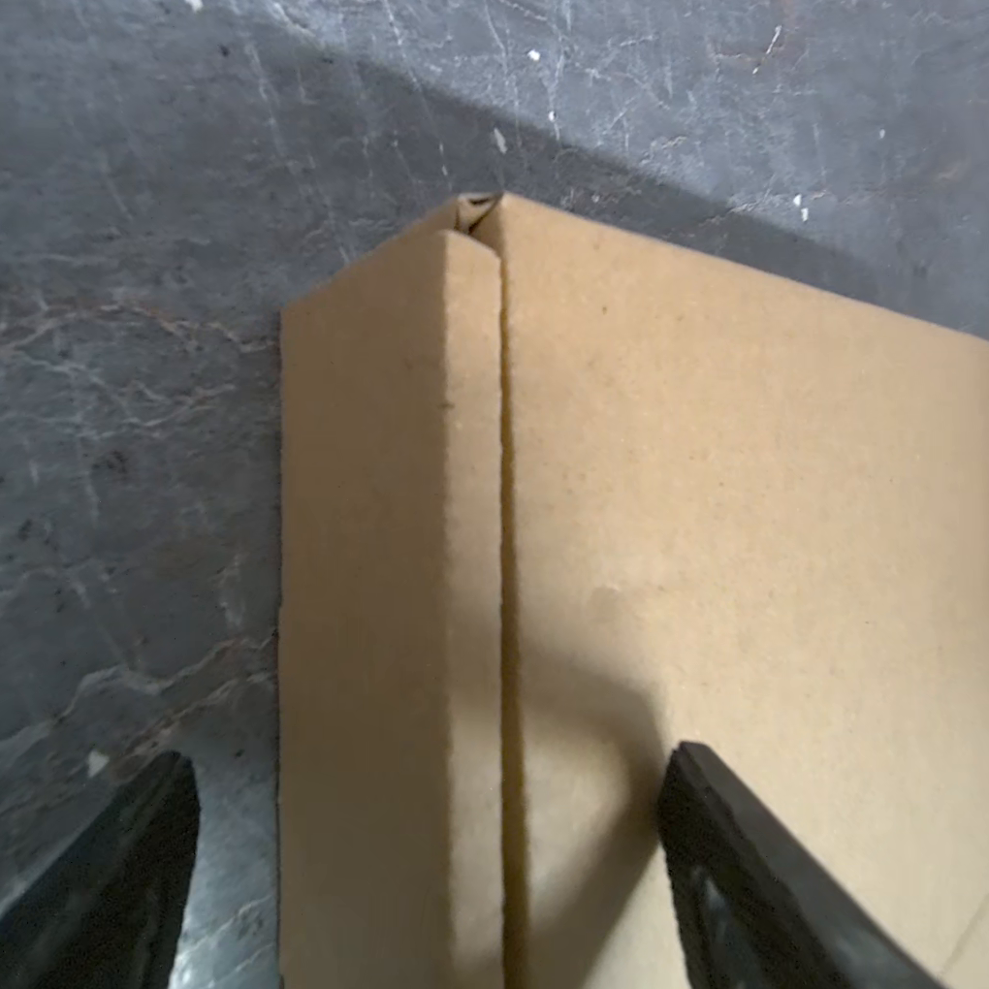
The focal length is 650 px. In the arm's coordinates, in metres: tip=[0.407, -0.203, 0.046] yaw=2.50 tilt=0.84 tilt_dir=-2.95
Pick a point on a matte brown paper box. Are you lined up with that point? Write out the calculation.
Matte brown paper box: pixel (654, 484)
Spot straight below the gripper: (424, 801)
Error right in the image ~ 0.028 m
Error up in the image ~ 0.042 m
Image right, in the arm's axes = (cos(yaw), sin(yaw)) = (cos(2.50), sin(2.50)) = (-0.801, 0.598)
Image up, in the arm's axes = (-sin(yaw), cos(yaw)) = (-0.598, -0.801)
Move = error right * image right + error up * image up = 0.028 * (-0.801, 0.598) + 0.042 * (-0.598, -0.801) = (-0.048, -0.017) m
Goal = tip + move = (0.407, -0.203) + (-0.048, -0.017) = (0.359, -0.220) m
Length of the move = sqrt((-0.048)**2 + (-0.017)**2) = 0.051 m
Lined up (within 0.02 m)? 0.051 >= 0.02, so no
